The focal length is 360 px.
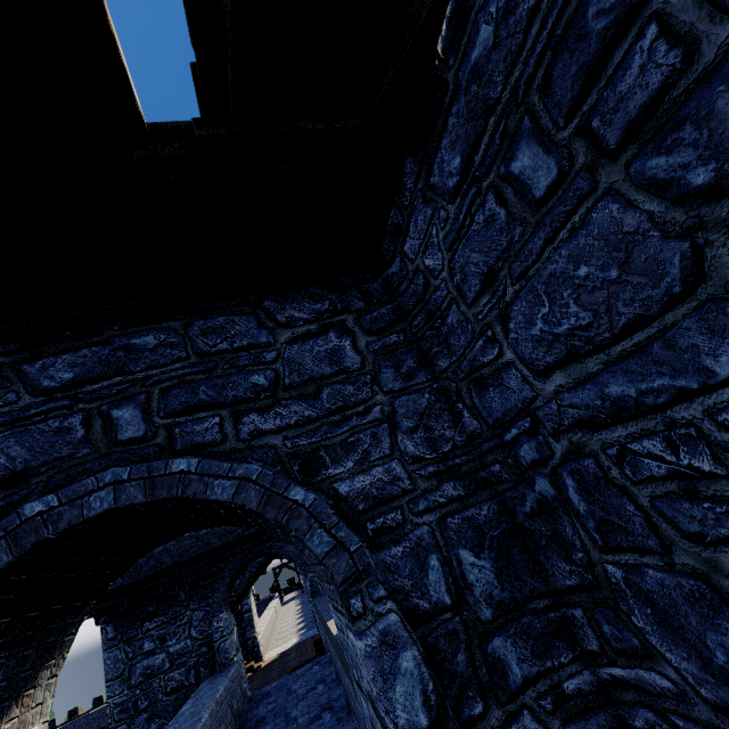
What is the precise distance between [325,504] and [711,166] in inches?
115

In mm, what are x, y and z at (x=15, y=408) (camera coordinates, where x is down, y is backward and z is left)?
(352, -2924, 2800)

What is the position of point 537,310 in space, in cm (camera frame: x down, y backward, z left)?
(-35, -238, -113)

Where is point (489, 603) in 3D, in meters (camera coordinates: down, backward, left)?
(1.85, -2.83, -0.97)

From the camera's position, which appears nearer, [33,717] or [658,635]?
[658,635]

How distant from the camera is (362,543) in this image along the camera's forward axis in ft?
9.19

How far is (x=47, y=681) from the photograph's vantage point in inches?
138

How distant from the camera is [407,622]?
2.64 m

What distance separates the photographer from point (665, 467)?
1.88m

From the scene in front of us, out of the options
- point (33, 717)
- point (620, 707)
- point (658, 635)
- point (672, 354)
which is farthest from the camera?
point (33, 717)

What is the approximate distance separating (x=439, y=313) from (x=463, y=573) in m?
2.21

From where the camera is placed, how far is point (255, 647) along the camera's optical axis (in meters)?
17.8

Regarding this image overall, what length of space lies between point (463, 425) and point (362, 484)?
3.51 ft

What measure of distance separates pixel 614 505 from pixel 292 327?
2.99 meters

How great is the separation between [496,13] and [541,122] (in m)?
0.72

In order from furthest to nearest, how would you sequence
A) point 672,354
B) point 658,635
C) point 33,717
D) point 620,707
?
point 33,717 > point 620,707 > point 658,635 > point 672,354

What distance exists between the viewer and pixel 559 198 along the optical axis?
2.03 m

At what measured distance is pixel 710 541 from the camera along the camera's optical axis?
5.84 feet

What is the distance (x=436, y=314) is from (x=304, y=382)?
1417 mm

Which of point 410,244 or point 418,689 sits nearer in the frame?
point 418,689

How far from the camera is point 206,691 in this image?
9094mm

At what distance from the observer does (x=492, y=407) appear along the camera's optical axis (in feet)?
10.1

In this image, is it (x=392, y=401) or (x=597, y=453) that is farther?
(x=392, y=401)
